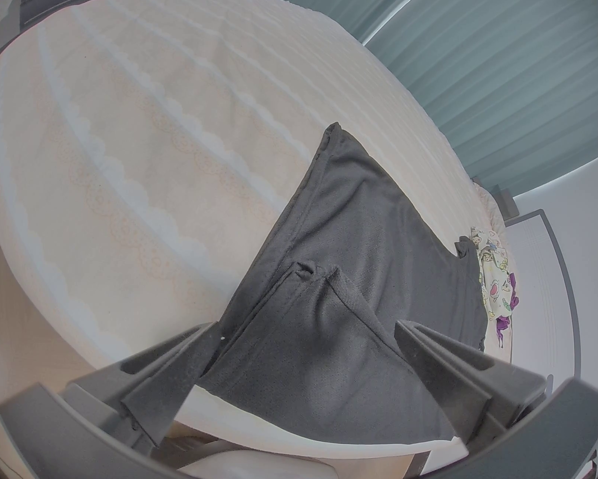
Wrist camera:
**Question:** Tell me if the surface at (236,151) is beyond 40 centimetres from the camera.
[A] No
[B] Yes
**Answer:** A

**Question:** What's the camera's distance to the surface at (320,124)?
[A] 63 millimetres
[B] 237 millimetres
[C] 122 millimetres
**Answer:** B

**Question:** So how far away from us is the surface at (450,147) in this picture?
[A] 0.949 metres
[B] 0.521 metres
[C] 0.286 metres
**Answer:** A

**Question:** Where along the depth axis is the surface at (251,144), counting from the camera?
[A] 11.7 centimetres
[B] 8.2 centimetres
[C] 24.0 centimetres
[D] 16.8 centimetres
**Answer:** D

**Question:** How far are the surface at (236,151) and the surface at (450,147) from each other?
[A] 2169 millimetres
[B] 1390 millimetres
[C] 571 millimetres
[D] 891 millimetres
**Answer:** B

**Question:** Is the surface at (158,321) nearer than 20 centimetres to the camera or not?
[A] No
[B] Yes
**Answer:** B

